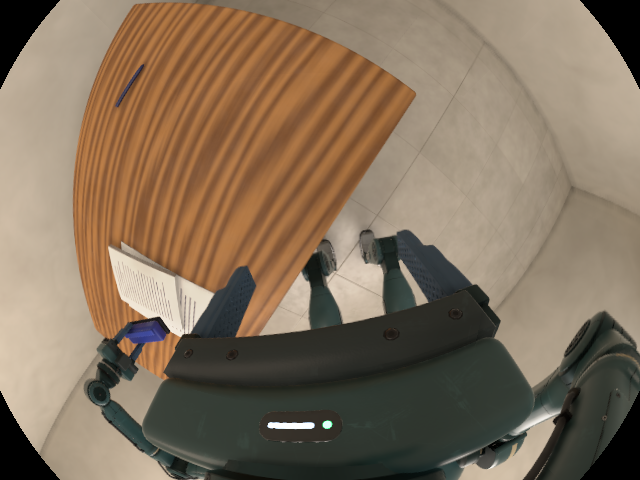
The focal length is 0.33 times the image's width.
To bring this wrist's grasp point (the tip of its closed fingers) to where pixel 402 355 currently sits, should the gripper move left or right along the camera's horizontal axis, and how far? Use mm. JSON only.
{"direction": "right", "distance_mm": 20}

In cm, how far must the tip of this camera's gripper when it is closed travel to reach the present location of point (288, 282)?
36.1

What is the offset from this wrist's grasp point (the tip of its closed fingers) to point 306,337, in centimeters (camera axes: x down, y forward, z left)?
(1.5, -9.1, 0.6)

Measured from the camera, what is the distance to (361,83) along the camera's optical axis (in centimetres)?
32.2

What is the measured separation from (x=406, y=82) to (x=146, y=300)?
1.534 metres

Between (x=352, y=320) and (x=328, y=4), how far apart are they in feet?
7.004

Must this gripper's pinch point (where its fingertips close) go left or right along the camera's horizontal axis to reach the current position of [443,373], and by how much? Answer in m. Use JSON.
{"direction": "right", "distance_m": 0.027}

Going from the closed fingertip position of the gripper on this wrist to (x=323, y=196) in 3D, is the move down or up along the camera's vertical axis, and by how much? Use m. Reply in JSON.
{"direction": "up", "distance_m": 0.101}

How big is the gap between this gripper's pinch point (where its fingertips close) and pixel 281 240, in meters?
0.311

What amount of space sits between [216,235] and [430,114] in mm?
1216

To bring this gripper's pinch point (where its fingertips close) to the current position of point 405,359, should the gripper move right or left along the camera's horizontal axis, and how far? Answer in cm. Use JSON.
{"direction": "right", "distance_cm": 2.0}

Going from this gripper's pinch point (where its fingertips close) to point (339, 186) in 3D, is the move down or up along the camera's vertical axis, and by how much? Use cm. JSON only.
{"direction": "up", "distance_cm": 11.9}

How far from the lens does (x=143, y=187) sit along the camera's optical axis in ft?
1.294

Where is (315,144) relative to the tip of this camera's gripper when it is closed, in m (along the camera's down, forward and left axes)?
(-0.194, 0.221, 0.010)

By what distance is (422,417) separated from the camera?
0.096ft

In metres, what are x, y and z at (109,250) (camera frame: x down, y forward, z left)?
(0.034, 0.445, 0.676)

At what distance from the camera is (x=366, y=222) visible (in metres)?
1.212

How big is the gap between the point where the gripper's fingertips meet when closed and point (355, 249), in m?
1.150

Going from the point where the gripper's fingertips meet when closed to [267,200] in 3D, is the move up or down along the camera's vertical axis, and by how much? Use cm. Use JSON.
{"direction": "up", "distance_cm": 9.5}

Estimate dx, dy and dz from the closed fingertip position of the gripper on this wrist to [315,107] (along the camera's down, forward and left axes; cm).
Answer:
(-26.1, 19.1, 1.0)
